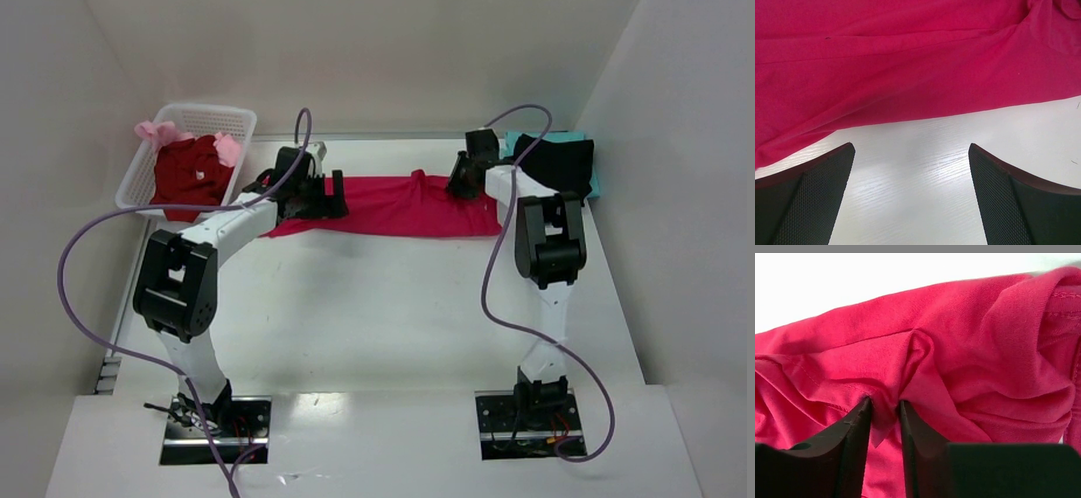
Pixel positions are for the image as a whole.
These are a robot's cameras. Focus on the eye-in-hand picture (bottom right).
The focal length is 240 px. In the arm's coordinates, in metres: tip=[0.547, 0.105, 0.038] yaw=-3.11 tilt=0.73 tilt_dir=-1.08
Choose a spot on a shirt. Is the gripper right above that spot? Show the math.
Shirt: pixel (967, 338)
Spot straight below the gripper: (885, 402)
Error right in the image ≈ 0.046 m
Error up in the image ≈ 0.042 m
Image right, in the arm's axes = (cos(yaw), sin(yaw)) = (cos(-3.11), sin(-3.11)) = (-1.000, -0.032)
Image up, in the arm's axes = (-sin(yaw), cos(yaw)) = (0.032, -1.000)
Move = error right · image right + error up · image up = 0.046 · (-1.000, -0.032) + 0.042 · (0.032, -1.000) = (-0.045, -0.043) m
Target = tip + move = (0.547, 0.105) + (-0.045, -0.043) = (0.502, 0.062) m
Length of the move = √((-0.045)² + (-0.043)²) = 0.062 m
Lined up (within 0.02 m)? 0.062 ≥ 0.02, so no
